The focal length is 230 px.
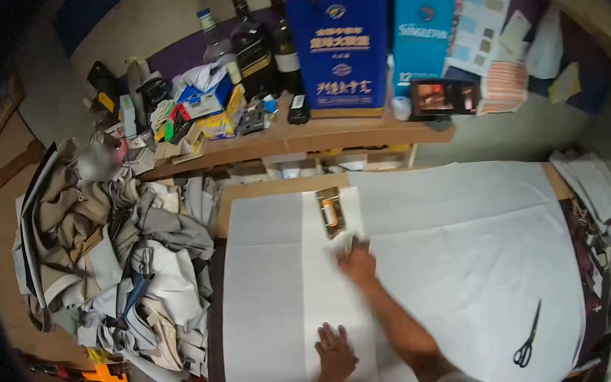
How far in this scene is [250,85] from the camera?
0.596 meters

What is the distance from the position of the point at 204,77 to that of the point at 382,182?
62.4cm

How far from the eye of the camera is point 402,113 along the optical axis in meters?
0.448

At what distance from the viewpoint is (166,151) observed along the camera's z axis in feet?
1.499

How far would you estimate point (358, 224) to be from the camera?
69.5cm

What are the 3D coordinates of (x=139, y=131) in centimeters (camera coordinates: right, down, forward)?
(-47.5, -17.2, 50.0)

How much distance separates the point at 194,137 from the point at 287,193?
408 mm

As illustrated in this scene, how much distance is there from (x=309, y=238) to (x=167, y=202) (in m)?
0.462

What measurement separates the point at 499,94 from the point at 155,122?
103.8cm

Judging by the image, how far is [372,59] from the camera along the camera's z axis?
1.154 feet

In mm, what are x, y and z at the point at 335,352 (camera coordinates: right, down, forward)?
(67, 411, 470)

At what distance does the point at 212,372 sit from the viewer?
20.95 inches

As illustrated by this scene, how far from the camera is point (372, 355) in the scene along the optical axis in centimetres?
48.0

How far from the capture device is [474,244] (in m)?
0.570

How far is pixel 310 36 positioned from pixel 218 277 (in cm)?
74.0

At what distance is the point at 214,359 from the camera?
55.2 centimetres

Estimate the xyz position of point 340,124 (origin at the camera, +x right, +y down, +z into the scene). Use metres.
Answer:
(0.078, -0.154, 0.503)
